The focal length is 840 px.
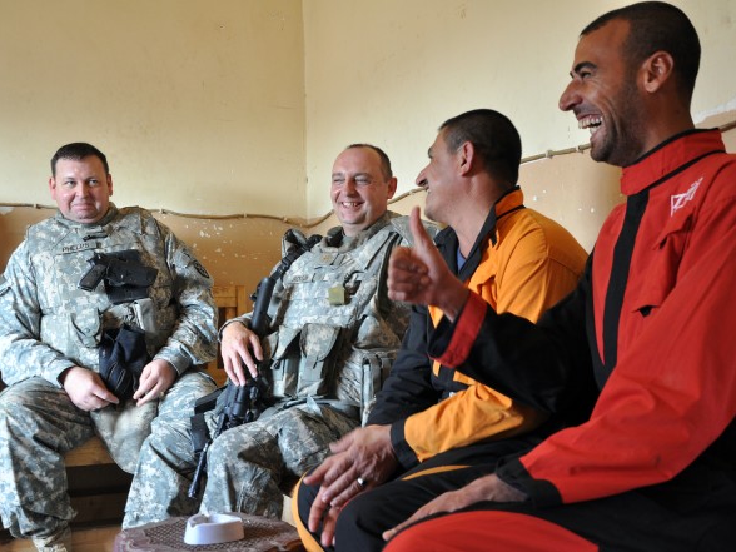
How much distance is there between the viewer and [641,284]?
1401mm

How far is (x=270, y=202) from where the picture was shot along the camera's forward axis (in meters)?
4.97

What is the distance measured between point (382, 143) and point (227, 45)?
1.42 m

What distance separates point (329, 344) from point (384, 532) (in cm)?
124

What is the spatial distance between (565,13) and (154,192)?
2.70 meters

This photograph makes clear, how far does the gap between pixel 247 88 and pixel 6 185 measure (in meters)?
1.45

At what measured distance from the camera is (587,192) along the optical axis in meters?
2.63

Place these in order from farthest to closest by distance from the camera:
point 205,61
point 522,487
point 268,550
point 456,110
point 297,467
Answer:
point 205,61
point 456,110
point 297,467
point 268,550
point 522,487

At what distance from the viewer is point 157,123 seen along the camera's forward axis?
187 inches

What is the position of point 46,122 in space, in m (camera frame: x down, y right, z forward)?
(-0.82, -1.72, 4.49)

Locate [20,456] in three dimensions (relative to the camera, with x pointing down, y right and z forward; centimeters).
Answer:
(67, -129, 310)

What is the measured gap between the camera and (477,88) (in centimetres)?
328

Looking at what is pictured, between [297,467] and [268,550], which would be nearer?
[268,550]

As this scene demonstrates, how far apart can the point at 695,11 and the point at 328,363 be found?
58.6 inches

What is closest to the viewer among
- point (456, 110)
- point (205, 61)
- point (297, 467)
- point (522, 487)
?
point (522, 487)

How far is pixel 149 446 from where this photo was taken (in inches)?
116

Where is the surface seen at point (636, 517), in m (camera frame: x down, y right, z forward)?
(0.35, 0.39, 1.24)

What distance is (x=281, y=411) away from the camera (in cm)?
273

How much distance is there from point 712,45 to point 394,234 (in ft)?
3.76

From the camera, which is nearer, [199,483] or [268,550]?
[268,550]

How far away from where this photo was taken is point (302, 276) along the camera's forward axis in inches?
118

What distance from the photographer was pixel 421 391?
6.96ft

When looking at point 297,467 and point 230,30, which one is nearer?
point 297,467
